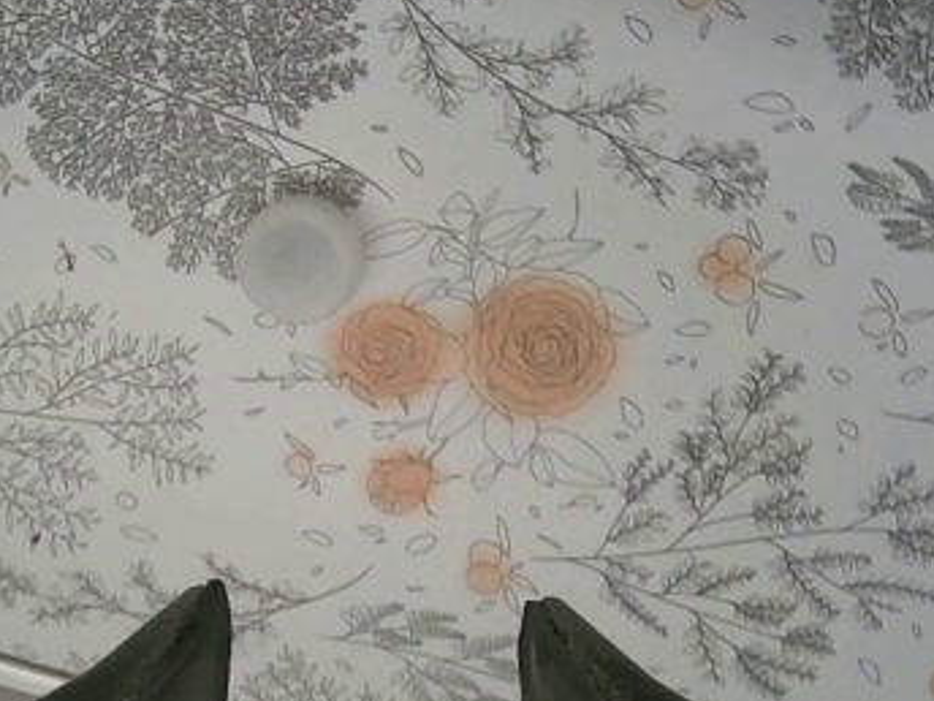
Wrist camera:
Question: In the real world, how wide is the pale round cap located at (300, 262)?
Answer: 3.3 centimetres

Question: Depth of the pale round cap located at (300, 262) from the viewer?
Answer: 28.0 centimetres

